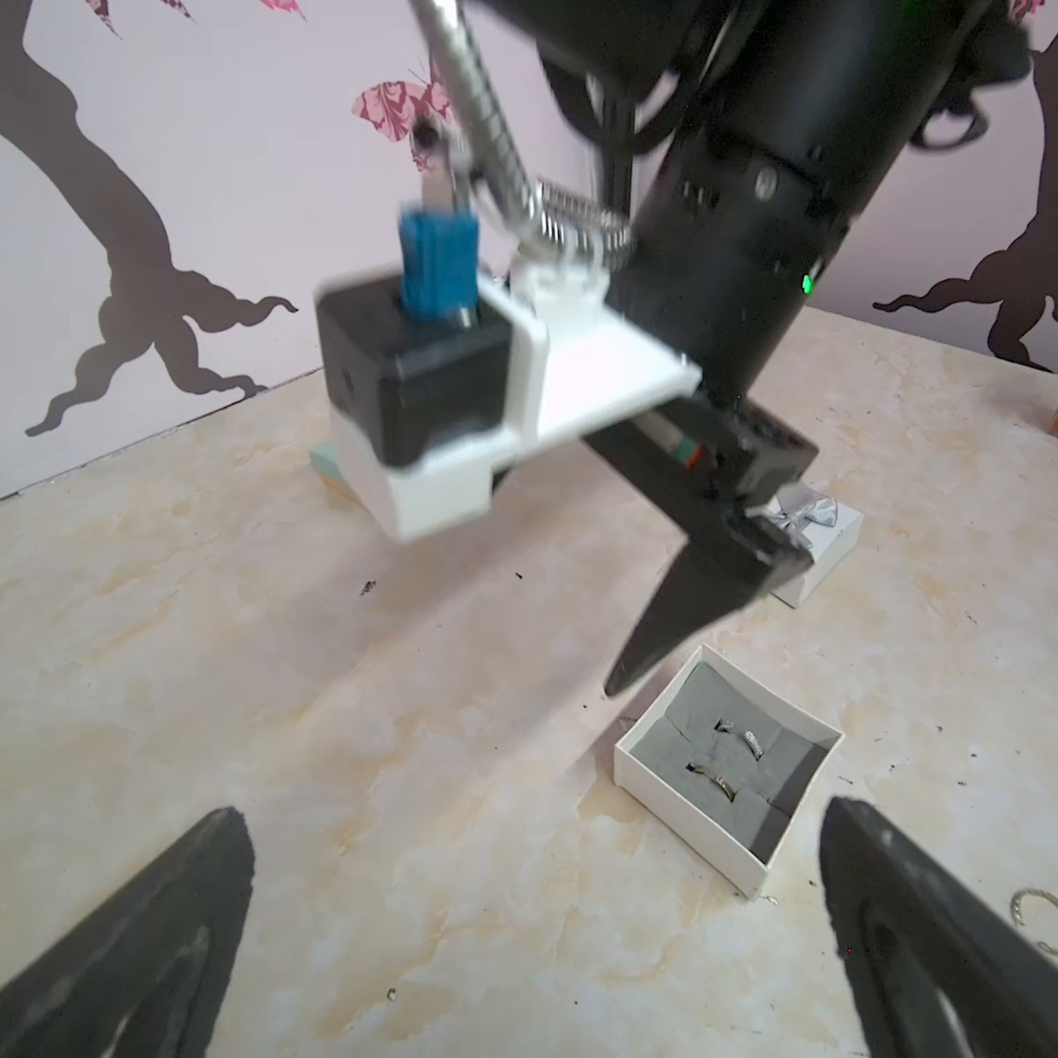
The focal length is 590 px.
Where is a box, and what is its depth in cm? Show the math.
Position in the image: (683, 795)
Endpoints: (678, 834), (770, 691)
Size in pixels = √((770 - 678)² + (834 - 691)²) = 170 px
True size ≈ 7.7 cm
Depth = focal length × true size / size in pixels = 590 × 7.7 / 170 = 26.7 cm
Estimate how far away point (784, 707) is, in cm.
28.0
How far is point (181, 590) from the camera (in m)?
0.389
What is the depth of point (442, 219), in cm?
11.6
